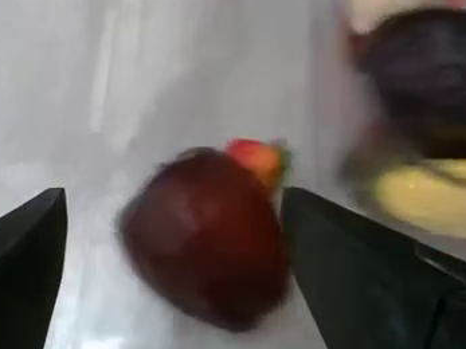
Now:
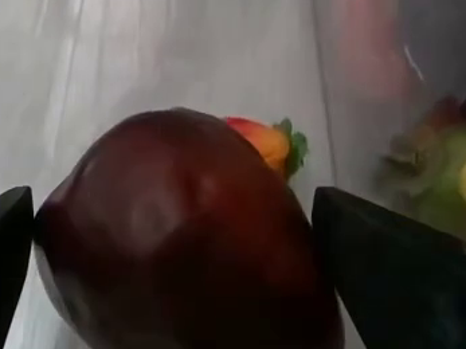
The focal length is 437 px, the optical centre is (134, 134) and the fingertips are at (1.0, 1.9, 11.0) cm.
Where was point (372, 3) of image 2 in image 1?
[353, 51]
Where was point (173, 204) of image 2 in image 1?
[190, 220]
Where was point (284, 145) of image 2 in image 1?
[276, 159]
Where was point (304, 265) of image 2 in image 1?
[271, 255]
